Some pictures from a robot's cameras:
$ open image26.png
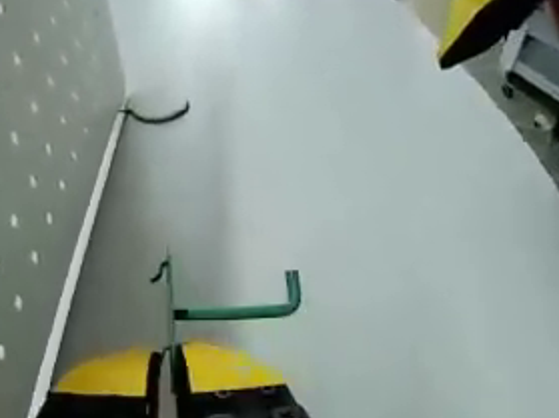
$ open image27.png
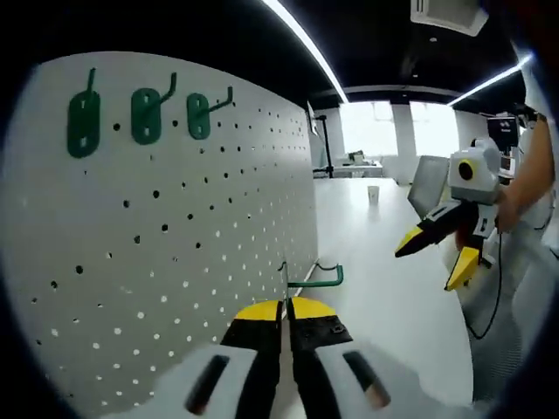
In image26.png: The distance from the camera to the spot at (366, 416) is 183 mm.
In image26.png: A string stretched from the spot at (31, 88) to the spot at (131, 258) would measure 116 mm.
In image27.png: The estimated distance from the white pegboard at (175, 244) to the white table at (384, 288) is 381 mm.
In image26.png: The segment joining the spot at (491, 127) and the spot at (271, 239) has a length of 237 mm.
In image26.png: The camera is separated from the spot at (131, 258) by 240 mm.
